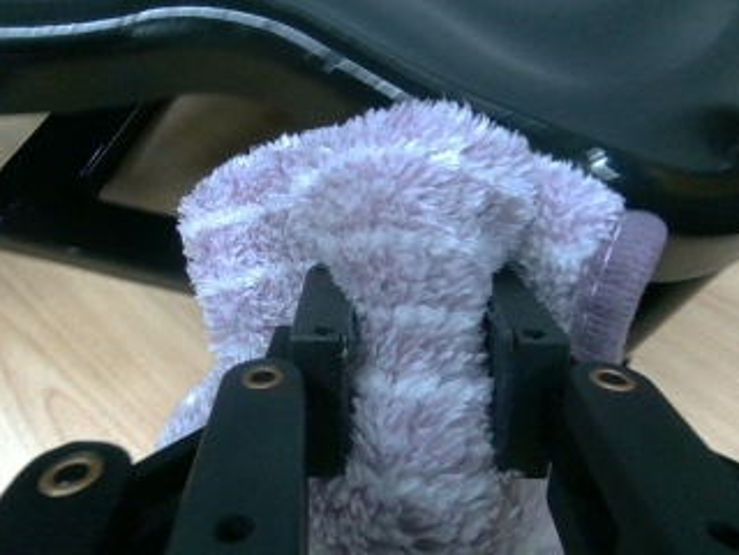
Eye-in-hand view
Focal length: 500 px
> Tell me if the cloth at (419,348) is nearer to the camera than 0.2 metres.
yes
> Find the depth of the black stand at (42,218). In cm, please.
20.5 centimetres from the camera.
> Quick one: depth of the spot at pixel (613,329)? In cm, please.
9.6 centimetres.
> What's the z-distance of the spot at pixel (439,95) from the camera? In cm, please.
I'd say 10.0 centimetres.
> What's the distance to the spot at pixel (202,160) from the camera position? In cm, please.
Depth: 24.2 centimetres.
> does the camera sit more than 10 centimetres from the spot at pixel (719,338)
yes
